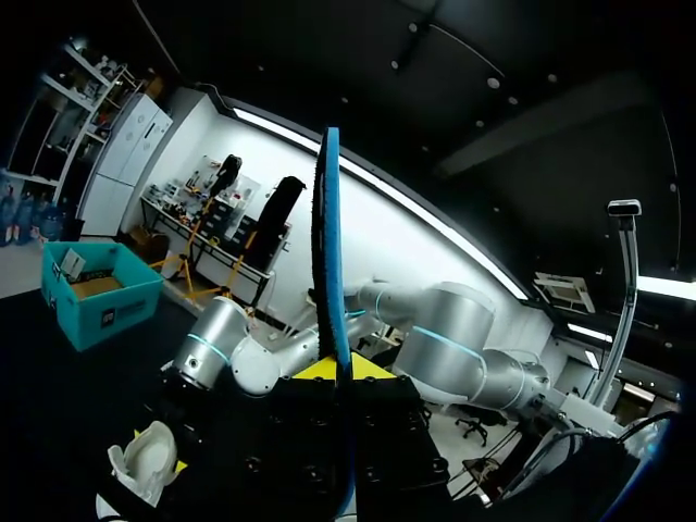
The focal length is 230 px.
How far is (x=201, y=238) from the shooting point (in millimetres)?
2441

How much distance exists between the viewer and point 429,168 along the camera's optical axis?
2.860 metres

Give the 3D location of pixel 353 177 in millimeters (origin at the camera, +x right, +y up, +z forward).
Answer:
(120, 1338, 3280)

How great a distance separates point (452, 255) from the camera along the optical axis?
3.568m

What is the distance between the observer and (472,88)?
57.37 inches

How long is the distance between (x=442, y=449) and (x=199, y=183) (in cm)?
487.8

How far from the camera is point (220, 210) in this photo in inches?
100.07

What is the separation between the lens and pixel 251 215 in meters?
3.033

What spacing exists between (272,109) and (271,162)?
84.3 centimetres

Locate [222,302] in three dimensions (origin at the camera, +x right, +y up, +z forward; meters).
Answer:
(-0.253, -0.074, 0.419)

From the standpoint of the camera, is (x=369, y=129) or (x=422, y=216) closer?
(x=369, y=129)

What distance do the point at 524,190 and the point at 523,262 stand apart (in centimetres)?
172.8

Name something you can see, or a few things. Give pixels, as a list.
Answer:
- insole [330, 251]
- shoe [140, 463]

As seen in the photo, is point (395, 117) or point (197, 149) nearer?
point (395, 117)

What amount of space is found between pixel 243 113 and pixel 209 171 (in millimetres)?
1038

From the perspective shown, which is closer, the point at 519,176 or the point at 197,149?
the point at 519,176

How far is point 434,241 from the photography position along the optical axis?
350.6 centimetres

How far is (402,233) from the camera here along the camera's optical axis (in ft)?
11.203
